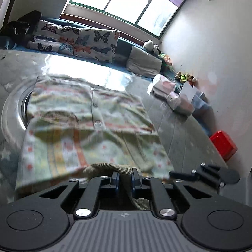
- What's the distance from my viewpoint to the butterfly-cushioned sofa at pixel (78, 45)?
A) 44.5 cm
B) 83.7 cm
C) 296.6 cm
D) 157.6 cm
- D
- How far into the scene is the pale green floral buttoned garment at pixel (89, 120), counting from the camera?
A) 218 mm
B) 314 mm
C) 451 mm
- B
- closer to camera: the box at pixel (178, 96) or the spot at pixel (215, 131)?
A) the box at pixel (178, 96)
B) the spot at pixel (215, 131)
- A
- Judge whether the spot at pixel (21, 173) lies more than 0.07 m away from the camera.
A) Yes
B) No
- A
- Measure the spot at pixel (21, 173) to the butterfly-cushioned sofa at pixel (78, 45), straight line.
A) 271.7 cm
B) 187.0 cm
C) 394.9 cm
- B
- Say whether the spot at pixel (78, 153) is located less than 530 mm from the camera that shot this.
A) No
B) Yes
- B
